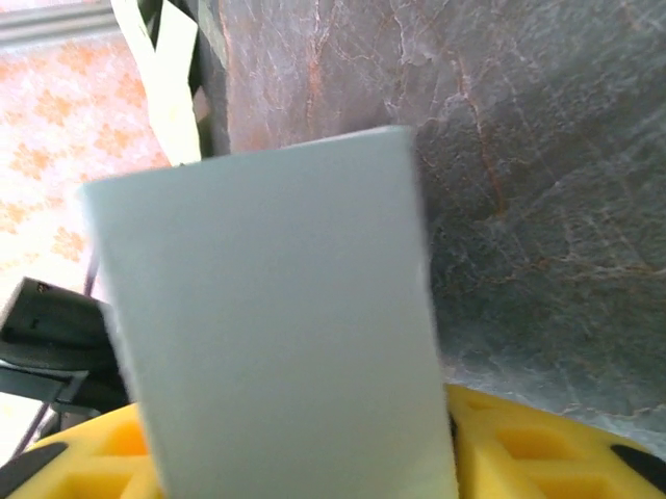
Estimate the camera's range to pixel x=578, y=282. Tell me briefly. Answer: Pixel x=578, y=282 has a depth from the camera of 9 centimetres.
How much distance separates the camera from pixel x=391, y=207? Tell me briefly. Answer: Pixel x=391, y=207 lies at roughly 6 centimetres from the camera.
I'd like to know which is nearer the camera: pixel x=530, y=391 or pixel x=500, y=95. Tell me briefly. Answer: Of pixel x=500, y=95 and pixel x=530, y=391, the one nearer the lens is pixel x=500, y=95.
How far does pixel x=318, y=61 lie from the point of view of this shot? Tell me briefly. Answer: Looking through the camera, pixel x=318, y=61 is about 16 centimetres away.
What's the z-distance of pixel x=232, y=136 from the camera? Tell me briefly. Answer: The camera is separated from pixel x=232, y=136 by 33 centimetres.
